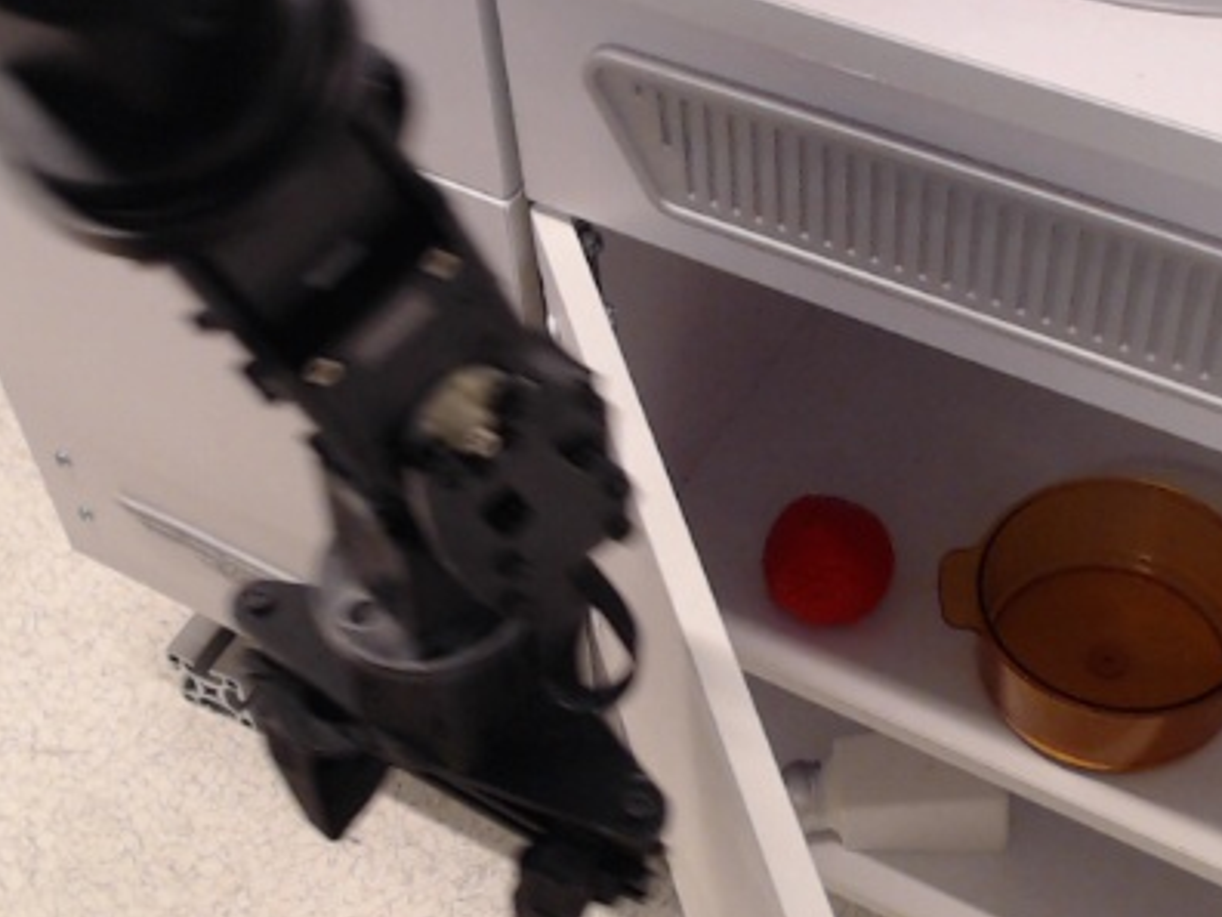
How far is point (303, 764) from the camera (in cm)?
39.9
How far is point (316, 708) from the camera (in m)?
0.395
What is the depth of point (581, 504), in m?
0.318
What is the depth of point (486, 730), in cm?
36.3
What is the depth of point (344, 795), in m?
0.423
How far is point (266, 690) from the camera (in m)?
0.393
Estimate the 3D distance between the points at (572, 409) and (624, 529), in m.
0.025
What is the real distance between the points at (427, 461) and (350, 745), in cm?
15.6
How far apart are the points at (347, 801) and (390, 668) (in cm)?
10.9
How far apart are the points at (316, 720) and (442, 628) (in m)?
0.078
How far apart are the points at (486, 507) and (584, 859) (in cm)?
9.4
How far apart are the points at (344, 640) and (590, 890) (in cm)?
8.5
